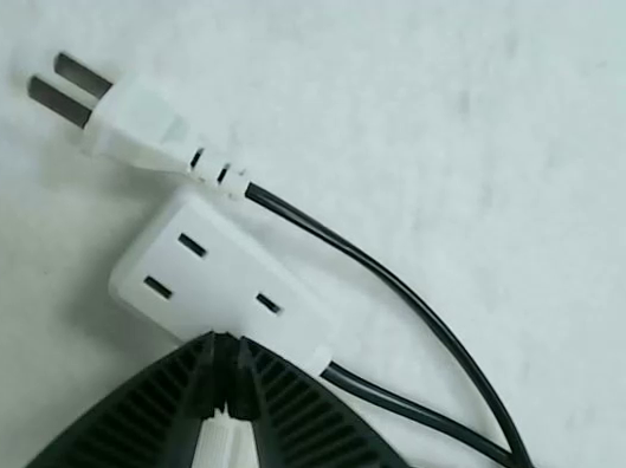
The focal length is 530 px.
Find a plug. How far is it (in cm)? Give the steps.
Pixel: (133, 127)
Endpoints: (116, 159), (167, 103)
Span in pixels = √((167 − 116)² + (159 − 103)²) = 76 px
Real span ≈ 1.8 cm
Depth = focal length × real span / span in pixels = 530 × 1.8 / 76 = 12.6 cm
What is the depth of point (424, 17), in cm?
16.1
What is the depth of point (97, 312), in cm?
13.9
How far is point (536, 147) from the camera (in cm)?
17.2
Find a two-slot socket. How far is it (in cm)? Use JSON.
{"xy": [185, 239], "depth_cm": 13.7}
